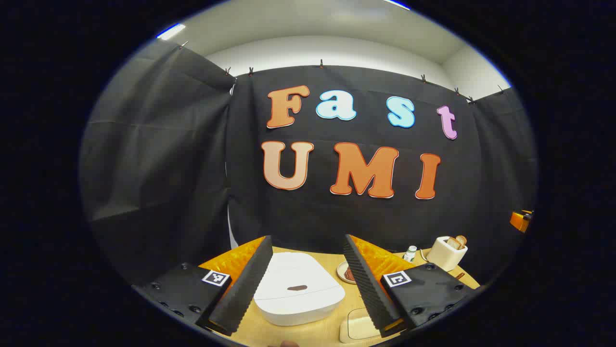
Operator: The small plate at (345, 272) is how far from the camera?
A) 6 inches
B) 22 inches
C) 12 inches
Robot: B) 22 inches
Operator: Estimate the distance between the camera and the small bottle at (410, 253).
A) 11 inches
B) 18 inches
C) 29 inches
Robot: B) 18 inches
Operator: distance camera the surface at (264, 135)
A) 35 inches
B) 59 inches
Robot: A) 35 inches
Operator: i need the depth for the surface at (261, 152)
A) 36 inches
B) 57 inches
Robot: A) 36 inches
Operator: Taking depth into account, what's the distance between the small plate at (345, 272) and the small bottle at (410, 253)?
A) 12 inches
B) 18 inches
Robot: A) 12 inches
